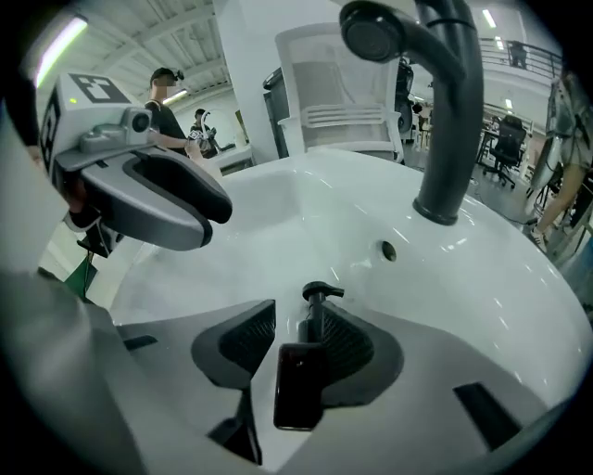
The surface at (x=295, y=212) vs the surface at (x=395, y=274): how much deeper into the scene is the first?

21.6 centimeters.

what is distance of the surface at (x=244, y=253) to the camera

27.0 centimeters.

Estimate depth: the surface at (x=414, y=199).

11.2 centimeters.

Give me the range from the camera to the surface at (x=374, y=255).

12.6 centimeters.

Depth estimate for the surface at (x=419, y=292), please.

7.9 centimeters.

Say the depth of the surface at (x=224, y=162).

75.5 centimeters.

